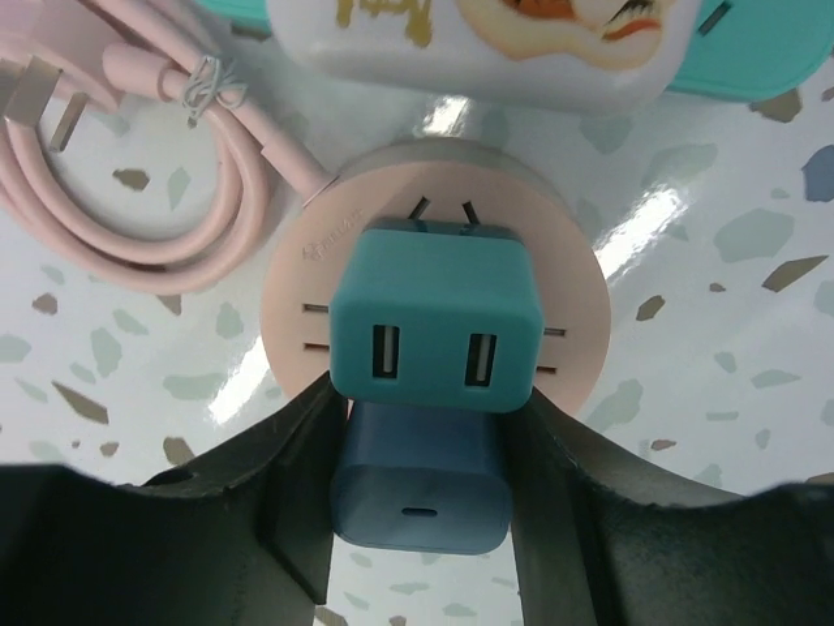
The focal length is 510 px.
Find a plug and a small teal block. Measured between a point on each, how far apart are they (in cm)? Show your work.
Plug: pixel (56, 42), depth ≈ 13.3 cm
Small teal block: pixel (447, 283), depth ≈ 10.5 cm
Offset across the image ≈ 12.1 cm
Depth offset = 13.3 - 10.5 = 2.8 cm
Total distance = √(offset across the image² + depth offset²) = √(12.1² + 2.8²) = 12.4 cm
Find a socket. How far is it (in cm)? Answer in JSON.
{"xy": [456, 181], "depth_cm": 13.0}
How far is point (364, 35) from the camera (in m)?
0.07
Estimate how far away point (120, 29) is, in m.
0.14
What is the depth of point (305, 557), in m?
0.09
